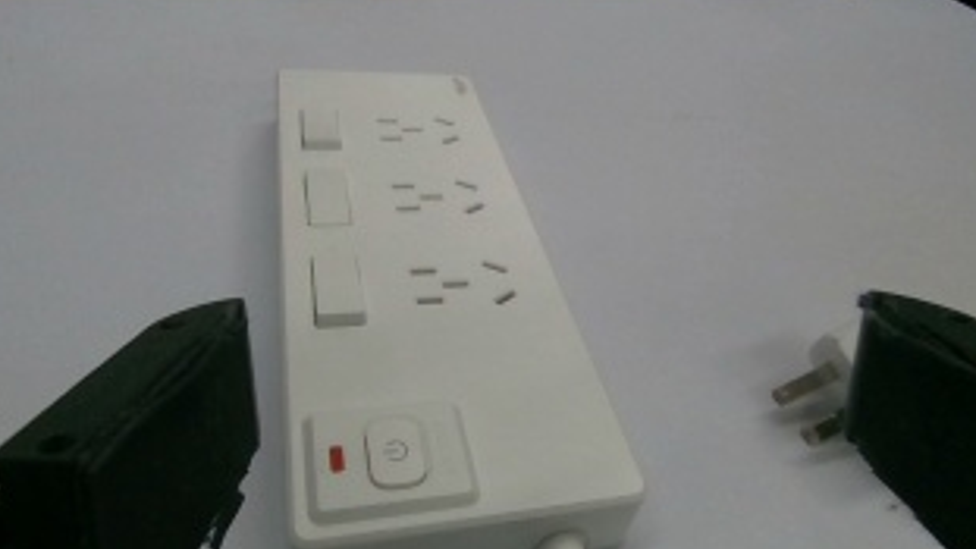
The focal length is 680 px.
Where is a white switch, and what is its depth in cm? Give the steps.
Position in the image: (393, 440)
Edges: (368, 453), (425, 453)
Size in pixels = 425 − 368 = 57 px
Real size ≈ 1.3 cm
Depth = focal length × real size / size in pixels = 680 × 1.3 / 57 = 15.5 cm
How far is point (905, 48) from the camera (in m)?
0.513
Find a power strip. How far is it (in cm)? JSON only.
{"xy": [459, 456], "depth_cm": 16.3}
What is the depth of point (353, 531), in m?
0.149
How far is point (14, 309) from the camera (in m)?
0.205
